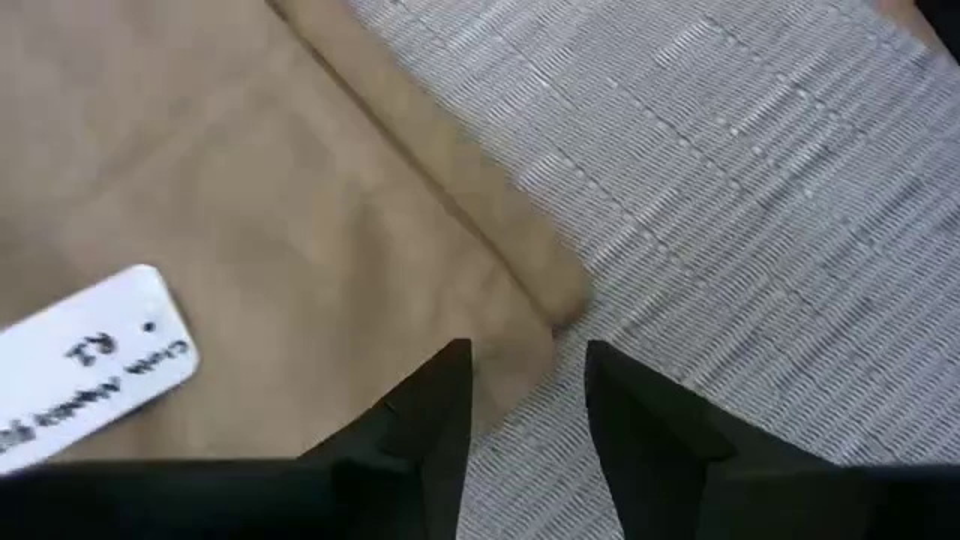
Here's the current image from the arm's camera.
Input: Which side would I find the white tag on relative to my fingers, left or right?
Output: I'd say left.
Input: Which side would I find the cloth at (201, 162) on relative to my fingers, left or right?
Output: I'd say left.
Input: what is distance of the cloth at (201, 162) to the camera
Roughly is fine.
Output: 5 inches from the camera.
